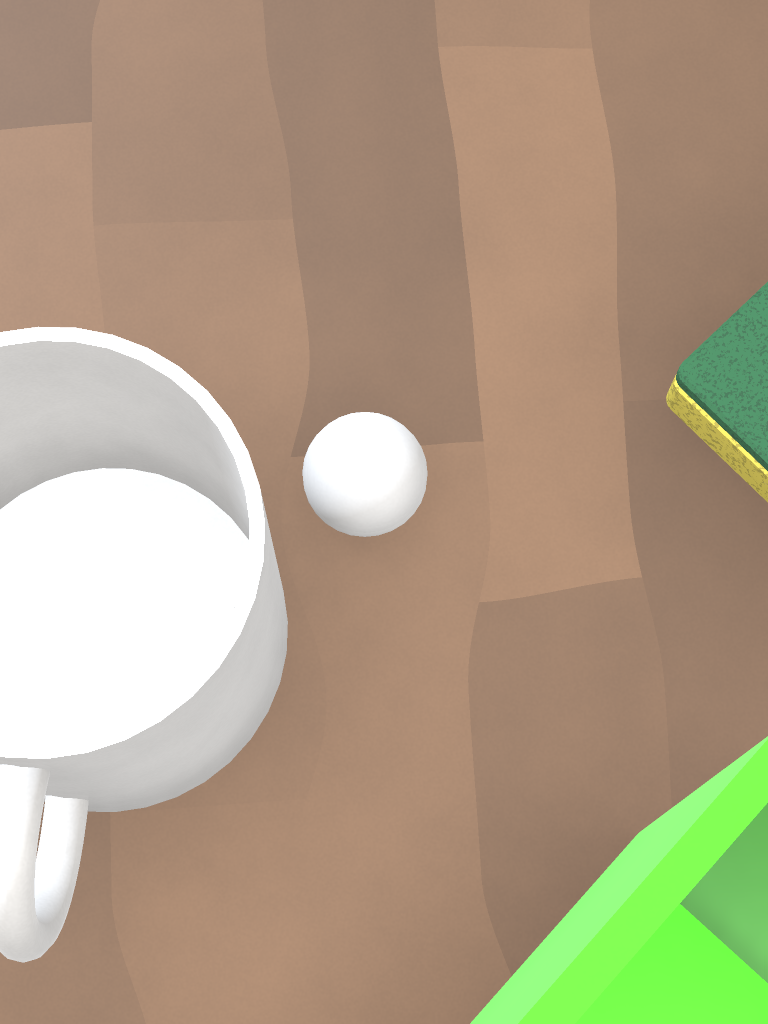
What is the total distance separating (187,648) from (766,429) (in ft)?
0.483

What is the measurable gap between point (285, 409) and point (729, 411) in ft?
0.359

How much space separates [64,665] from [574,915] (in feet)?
0.452

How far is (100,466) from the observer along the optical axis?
491 millimetres

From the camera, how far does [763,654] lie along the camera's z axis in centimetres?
48.6

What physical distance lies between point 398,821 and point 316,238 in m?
0.149

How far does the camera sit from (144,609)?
484mm

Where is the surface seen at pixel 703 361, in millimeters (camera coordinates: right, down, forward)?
(76, -36, 479)

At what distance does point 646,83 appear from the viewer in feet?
1.716

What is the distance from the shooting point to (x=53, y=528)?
48.9 cm

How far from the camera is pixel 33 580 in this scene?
486mm

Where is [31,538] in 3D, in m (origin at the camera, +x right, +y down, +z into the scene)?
(-0.086, 0.006, 0.488)

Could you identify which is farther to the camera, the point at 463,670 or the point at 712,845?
the point at 463,670

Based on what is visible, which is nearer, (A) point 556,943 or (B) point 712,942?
(A) point 556,943

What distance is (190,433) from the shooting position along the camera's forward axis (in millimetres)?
434

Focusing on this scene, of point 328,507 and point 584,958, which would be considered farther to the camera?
point 328,507

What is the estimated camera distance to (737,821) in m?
0.307
